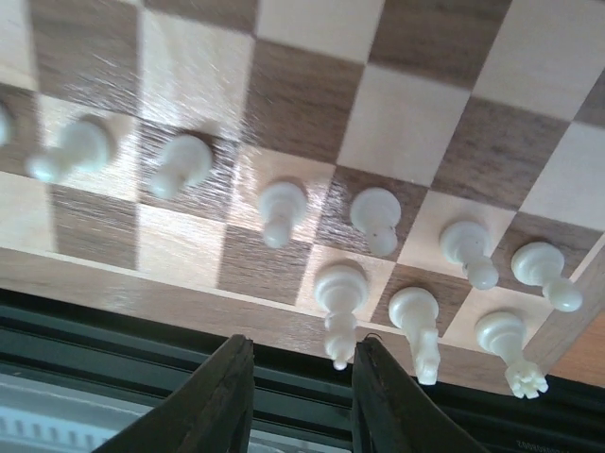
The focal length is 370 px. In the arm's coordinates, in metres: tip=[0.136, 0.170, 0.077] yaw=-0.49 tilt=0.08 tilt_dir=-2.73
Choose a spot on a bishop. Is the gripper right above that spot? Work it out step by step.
Bishop: pixel (339, 298)
Going straight down, the gripper lands at: (314, 260)
Offset right in the image ~ 0.010 m
Offset up in the image ~ -0.007 m
Image right, in the arm's axes = (cos(yaw), sin(yaw)) = (cos(-0.49), sin(-0.49)) = (0.882, -0.471)
Image up, in the arm's axes = (-sin(yaw), cos(yaw)) = (0.471, 0.882)
Move = offset right * image right + offset up * image up = 0.010 * (0.882, -0.471) + (-0.007) * (0.471, 0.882) = (0.006, -0.011) m
Target = tip + move = (0.136, 0.170) + (0.006, -0.011) = (0.142, 0.159) m
Distance to move = sqrt(0.006**2 + (-0.011)**2) = 0.013 m
Lined up (within 0.02 m)? 0.013 < 0.02, so yes
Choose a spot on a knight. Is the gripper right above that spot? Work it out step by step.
Knight: pixel (416, 320)
Going straight down, the gripper lands at: (314, 260)
Offset right in the image ~ 0.036 m
Offset up in the image ~ -0.014 m
Image right, in the arm's axes = (cos(yaw), sin(yaw)) = (cos(-0.49), sin(-0.49)) = (0.882, -0.471)
Image up, in the arm's axes = (-sin(yaw), cos(yaw)) = (0.471, 0.882)
Move = offset right * image right + offset up * image up = 0.036 * (0.882, -0.471) + (-0.014) * (0.471, 0.882) = (0.025, -0.029) m
Target = tip + move = (0.136, 0.170) + (0.025, -0.029) = (0.161, 0.141) m
Distance to move = sqrt(0.025**2 + (-0.029)**2) = 0.038 m
Lined up (within 0.02 m)? 0.038 >= 0.02, so no
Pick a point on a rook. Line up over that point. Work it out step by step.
Rook: pixel (506, 343)
Going straight down, the gripper lands at: (314, 260)
Offset right in the image ~ 0.071 m
Offset up in the image ~ -0.027 m
Image right, in the arm's axes = (cos(yaw), sin(yaw)) = (cos(-0.49), sin(-0.49)) = (0.882, -0.471)
Image up, in the arm's axes = (-sin(yaw), cos(yaw)) = (0.471, 0.882)
Move = offset right * image right + offset up * image up = 0.071 * (0.882, -0.471) + (-0.027) * (0.471, 0.882) = (0.050, -0.057) m
Target = tip + move = (0.136, 0.170) + (0.050, -0.057) = (0.186, 0.113) m
Distance to move = sqrt(0.050**2 + (-0.057)**2) = 0.076 m
Lined up before the move (within 0.02 m)? 0.076 >= 0.02, so no
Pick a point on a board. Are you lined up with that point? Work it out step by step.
Board: pixel (312, 105)
Going straight down, the gripper lands at: (314, 260)
Offset right in the image ~ -0.001 m
Offset up in the image ~ 0.054 m
Image right, in the arm's axes = (cos(yaw), sin(yaw)) = (cos(-0.49), sin(-0.49)) = (0.882, -0.471)
Image up, in the arm's axes = (-sin(yaw), cos(yaw)) = (0.471, 0.882)
Move = offset right * image right + offset up * image up = -0.001 * (0.882, -0.471) + 0.054 * (0.471, 0.882) = (0.025, 0.048) m
Target = tip + move = (0.136, 0.170) + (0.025, 0.048) = (0.161, 0.218) m
Distance to move = sqrt(0.025**2 + 0.048**2) = 0.054 m
Lined up (within 0.02 m)? 0.054 >= 0.02, so no
